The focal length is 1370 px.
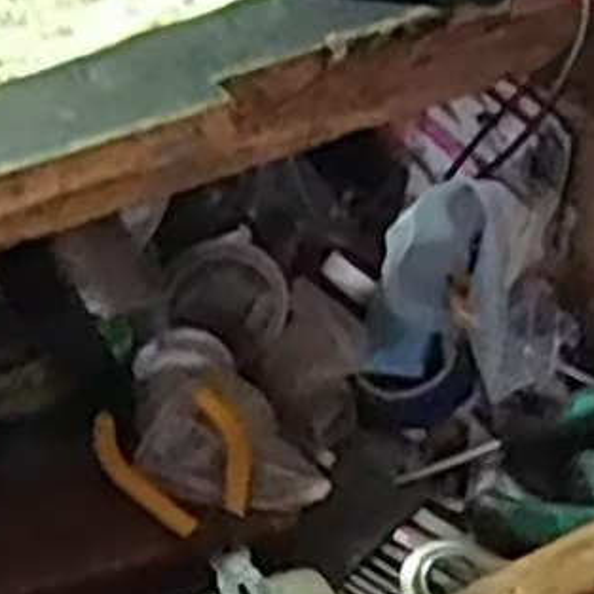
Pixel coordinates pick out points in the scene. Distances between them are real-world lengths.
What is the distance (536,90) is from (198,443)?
0.236 meters

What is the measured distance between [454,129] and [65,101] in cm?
24.9

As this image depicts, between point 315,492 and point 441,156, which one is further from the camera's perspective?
point 441,156

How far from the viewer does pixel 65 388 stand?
548 millimetres

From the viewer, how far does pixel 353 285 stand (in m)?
0.623

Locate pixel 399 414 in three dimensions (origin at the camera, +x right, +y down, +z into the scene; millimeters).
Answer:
(44, 51, 595)

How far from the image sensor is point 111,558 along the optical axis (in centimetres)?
48.8

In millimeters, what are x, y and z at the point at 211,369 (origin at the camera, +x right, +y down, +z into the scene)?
(-35, 30, 563)

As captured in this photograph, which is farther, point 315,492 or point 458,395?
point 458,395

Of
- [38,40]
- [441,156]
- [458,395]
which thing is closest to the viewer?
[38,40]

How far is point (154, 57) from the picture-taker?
469mm

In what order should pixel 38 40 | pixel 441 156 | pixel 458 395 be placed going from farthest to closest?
pixel 441 156, pixel 458 395, pixel 38 40

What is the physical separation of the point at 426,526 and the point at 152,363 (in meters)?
0.135

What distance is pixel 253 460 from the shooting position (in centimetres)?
52.0

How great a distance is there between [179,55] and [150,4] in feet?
0.143

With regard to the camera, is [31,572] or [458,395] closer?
[31,572]

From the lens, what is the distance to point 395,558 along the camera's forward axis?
53.6 centimetres

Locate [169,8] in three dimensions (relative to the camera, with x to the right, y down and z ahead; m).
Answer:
(-0.047, -0.105, 0.506)

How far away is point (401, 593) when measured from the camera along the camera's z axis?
525mm

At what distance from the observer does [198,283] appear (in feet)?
2.045

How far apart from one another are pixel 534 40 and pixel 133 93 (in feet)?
0.718

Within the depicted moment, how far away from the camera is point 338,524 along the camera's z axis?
53.0 centimetres

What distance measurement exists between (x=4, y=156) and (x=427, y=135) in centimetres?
28.3
